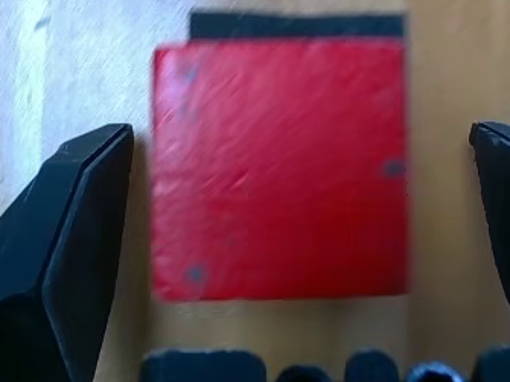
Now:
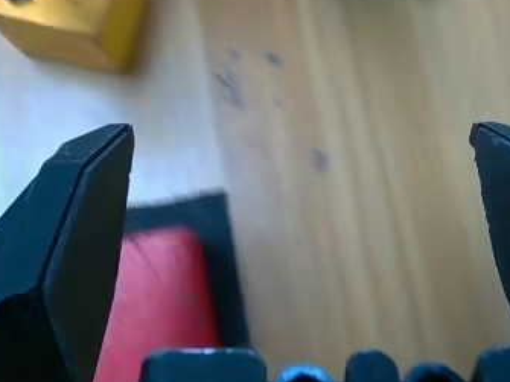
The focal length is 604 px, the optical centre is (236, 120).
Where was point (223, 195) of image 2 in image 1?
[400, 18]
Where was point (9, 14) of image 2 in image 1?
out of view
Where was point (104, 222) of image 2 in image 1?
on the gripper
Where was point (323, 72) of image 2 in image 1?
out of view
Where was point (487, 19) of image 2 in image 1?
out of view
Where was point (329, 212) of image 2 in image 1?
out of view
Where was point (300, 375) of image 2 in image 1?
on the gripper
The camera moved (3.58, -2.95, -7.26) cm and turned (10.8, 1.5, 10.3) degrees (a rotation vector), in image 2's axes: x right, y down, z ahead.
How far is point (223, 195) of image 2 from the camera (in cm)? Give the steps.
Match in image 1: (400, 18)
Lens distortion: small
With the camera's turn undone = (400, 18) rotated by (-10.8, -1.5, -10.3) degrees = (370, 107)
Parallax in x = 370 - 223 = 147 px
Pixels from centre = 370 - 236 = 134 px
Depth = (focal length · move right - pixels from centre · move ahead) / parallax = (604 · 3.58 - 134 · (-7.26)) / 147 = (2162.32 - (-972.84)) / 147 = 3135.16 / 147 = 21.3 cm
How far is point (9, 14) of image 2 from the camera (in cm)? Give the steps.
Match in image 1: out of view, so can't triangulate
Estimated depth ≈ 19.2 cm
